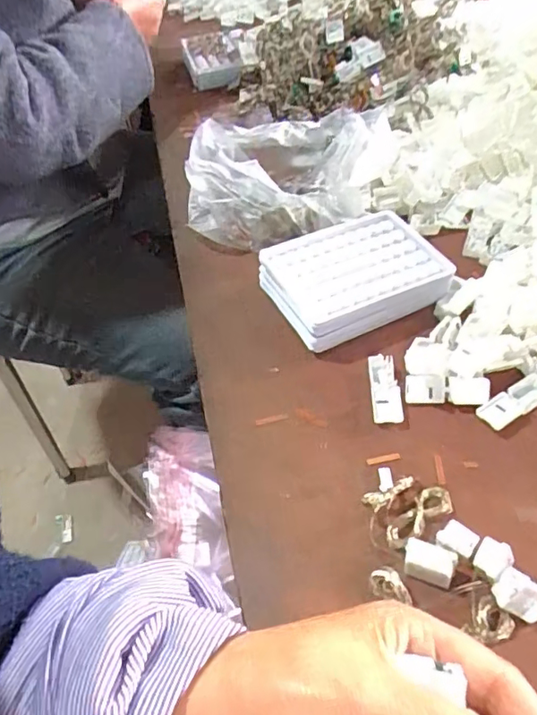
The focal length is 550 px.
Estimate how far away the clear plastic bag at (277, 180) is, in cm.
53.2
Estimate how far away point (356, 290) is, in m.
0.431
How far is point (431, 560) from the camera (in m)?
0.295
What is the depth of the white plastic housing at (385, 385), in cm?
39.5
